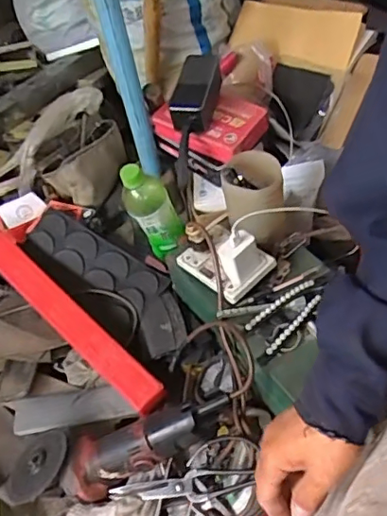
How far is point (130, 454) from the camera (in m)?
0.66
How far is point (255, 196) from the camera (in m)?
0.71
